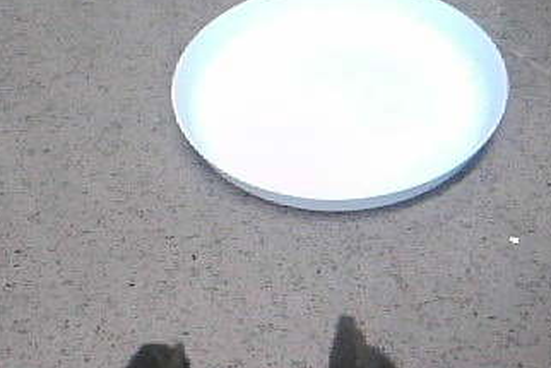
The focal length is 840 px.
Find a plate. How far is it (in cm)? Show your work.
Location: (325, 94)
Opposite edges: (173, 95), (505, 95)
Span in the image = 505 - 173 = 332 px
Real span ≈ 17.9 cm
Depth = focal length * real span / span in the image = 840 * 17.9 / 332 = 45.3 cm
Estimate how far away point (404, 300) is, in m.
0.385
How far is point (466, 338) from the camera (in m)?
0.370
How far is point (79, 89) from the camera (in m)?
0.501
